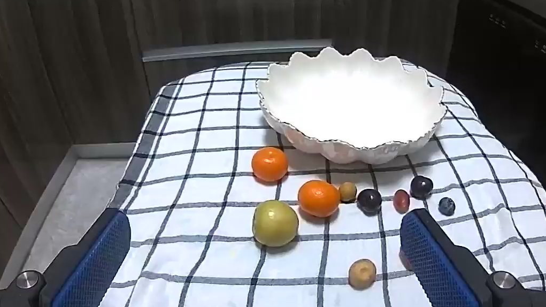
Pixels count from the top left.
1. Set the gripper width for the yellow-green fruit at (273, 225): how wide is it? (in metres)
0.044 metres
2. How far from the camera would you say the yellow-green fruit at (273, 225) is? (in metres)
0.299 metres
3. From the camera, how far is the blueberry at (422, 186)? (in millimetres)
354 millimetres
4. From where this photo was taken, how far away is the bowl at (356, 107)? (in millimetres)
533 millimetres
